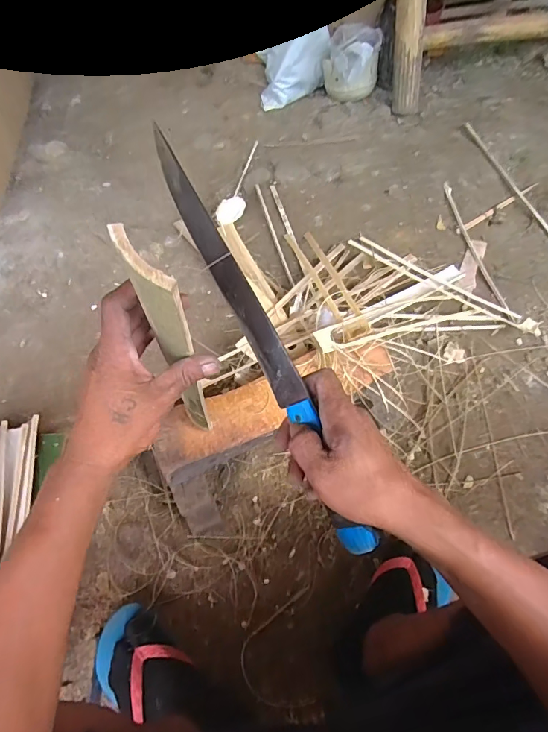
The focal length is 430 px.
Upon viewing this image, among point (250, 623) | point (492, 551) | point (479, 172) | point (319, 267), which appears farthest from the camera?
point (479, 172)

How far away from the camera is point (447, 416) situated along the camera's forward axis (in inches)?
33.50

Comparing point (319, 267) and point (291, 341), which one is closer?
point (291, 341)

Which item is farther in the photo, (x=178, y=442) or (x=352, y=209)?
(x=352, y=209)

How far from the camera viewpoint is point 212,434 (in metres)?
0.683

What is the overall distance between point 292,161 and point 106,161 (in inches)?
21.33

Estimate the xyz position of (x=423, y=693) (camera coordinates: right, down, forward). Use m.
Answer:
(0.155, 0.340, 0.445)

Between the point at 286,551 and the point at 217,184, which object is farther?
the point at 217,184

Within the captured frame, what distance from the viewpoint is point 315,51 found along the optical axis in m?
1.322

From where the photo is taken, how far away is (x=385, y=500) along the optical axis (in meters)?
0.295

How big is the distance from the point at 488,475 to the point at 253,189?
91.7cm

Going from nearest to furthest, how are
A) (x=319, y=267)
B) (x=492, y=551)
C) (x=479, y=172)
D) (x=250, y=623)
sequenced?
(x=492, y=551) < (x=250, y=623) < (x=319, y=267) < (x=479, y=172)

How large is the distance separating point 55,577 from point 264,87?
5.168ft

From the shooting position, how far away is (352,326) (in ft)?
2.535

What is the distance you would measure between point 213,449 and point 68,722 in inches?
14.40

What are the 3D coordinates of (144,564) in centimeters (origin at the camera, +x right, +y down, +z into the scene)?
(-20.5, 31.3, 67.5)

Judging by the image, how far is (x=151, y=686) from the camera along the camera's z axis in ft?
1.835

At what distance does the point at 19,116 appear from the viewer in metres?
1.195

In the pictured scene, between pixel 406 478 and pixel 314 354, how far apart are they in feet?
1.625

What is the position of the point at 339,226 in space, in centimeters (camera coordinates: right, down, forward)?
(17.5, -37.2, 113.9)

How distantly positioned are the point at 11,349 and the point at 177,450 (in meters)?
0.489

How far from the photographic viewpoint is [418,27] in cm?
120.8

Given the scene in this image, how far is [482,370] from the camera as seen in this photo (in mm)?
923
